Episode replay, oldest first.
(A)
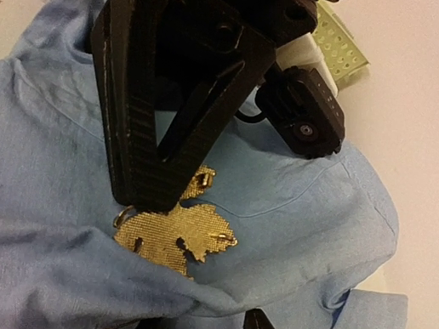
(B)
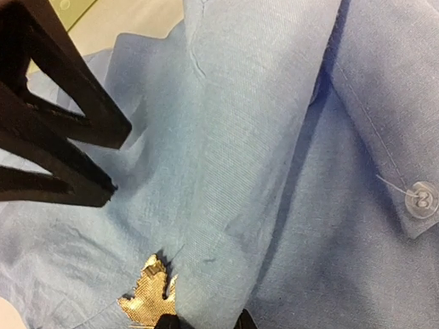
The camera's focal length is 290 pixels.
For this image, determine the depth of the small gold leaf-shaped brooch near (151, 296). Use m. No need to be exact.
around 0.10 meters
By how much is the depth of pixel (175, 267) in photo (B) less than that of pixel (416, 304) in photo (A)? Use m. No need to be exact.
0.14 meters
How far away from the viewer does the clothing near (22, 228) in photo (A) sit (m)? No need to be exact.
around 0.07 meters
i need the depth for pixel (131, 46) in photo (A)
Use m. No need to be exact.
around 0.08 meters
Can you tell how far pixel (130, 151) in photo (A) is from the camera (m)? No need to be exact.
around 0.08 meters
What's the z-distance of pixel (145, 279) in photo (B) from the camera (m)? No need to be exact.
around 0.10 meters
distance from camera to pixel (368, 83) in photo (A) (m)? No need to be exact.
around 0.37 meters
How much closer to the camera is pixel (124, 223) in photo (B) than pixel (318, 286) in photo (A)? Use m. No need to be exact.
0.04 meters
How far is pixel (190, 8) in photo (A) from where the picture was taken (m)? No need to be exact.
around 0.09 meters
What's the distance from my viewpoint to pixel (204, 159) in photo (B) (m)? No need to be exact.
around 0.09 meters
